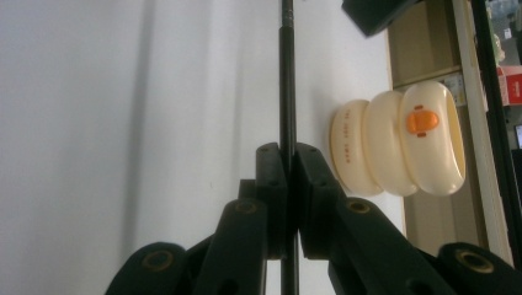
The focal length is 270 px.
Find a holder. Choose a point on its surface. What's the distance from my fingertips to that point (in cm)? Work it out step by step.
Where the fingertips would meet: pixel (281, 163), depth ≈ 11.2 cm
Holder: pixel (399, 140), depth ≈ 21.5 cm
Ahead = object depth - fingertip depth = 21.5 - 11.2 = 10.3 cm
Right of the fingertips ≈ 10.3 cm
Down from the fingertips ≈ -1.2 cm
Distance = √(ahead² + right² + down²) = √(10.3² + 10.3² + (-1.2)²) = 14.6 cm
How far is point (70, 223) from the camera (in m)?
0.103
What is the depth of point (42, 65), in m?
0.102
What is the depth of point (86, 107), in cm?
11.1
